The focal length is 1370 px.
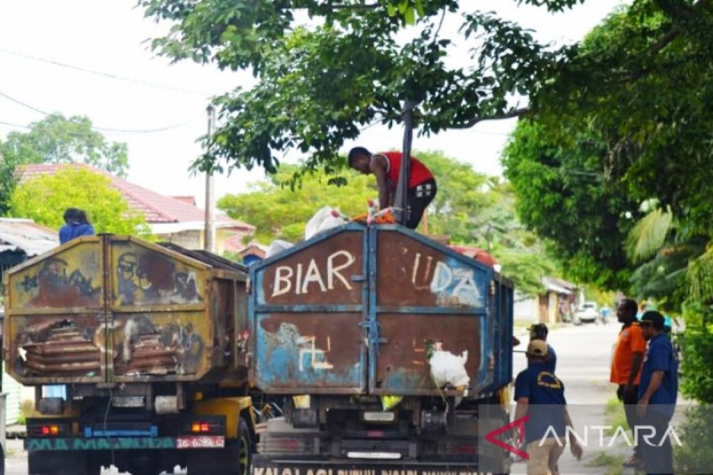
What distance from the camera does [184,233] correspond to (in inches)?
1978

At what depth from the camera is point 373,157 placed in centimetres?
1267

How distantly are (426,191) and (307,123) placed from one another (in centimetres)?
243

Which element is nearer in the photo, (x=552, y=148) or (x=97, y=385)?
(x=97, y=385)

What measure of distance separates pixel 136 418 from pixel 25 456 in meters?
4.99

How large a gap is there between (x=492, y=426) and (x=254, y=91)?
5.99m

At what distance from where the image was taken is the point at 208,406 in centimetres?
1283

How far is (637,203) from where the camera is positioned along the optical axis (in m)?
29.4

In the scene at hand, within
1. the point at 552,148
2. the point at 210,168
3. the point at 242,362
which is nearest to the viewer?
the point at 242,362

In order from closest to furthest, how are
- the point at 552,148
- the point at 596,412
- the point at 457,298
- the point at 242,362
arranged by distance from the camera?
1. the point at 457,298
2. the point at 242,362
3. the point at 596,412
4. the point at 552,148

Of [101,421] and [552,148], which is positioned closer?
[101,421]

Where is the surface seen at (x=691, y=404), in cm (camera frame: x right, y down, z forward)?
(444, 221, 1819)

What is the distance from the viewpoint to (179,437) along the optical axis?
12.5 m

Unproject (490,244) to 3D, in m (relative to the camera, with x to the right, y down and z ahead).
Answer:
(7.27, 0.40, 74.62)

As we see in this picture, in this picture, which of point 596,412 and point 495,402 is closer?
point 495,402

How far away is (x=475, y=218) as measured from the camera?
242ft

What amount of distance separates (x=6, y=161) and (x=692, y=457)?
23967 millimetres

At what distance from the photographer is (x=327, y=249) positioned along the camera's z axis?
10891mm

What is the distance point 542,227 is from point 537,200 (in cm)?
72

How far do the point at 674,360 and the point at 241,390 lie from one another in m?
4.40

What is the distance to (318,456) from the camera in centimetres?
1123

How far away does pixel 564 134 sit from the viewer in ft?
48.9

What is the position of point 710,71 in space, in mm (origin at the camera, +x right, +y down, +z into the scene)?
(3492, -1639, 13570)
